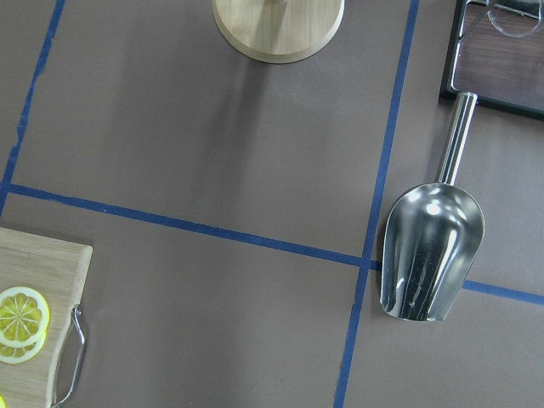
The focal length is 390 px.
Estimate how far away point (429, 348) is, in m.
0.425
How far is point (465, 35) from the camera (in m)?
0.445
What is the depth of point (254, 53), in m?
0.437
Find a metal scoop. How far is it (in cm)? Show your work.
Location: (435, 223)
Endpoints: (404, 194), (483, 224)
Apparent size = √((483 - 404)² + (224 - 194)²) = 85 px
Physical size ≈ 8.5 cm
Depth = focal length × physical size / apparent size = 390 × 8.5 / 85 = 39.0 cm
